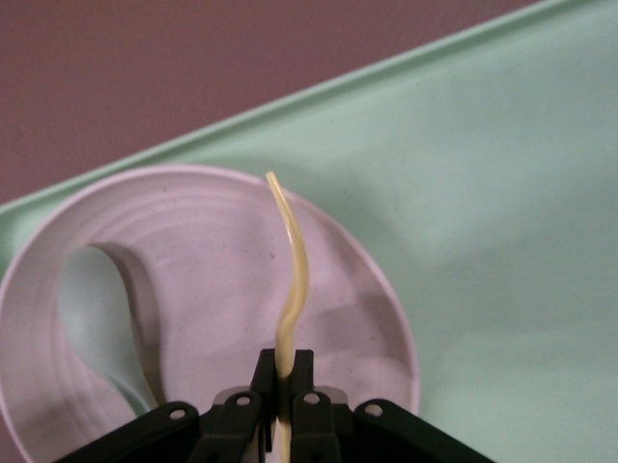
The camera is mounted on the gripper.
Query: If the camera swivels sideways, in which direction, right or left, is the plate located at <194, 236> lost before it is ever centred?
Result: right
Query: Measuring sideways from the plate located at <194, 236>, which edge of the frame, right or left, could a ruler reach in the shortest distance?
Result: left
